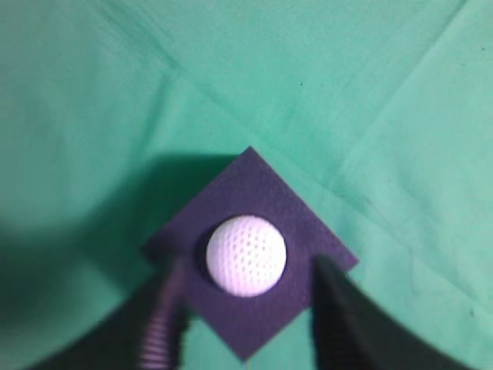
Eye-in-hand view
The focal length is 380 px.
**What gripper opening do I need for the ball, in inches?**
1.6 inches

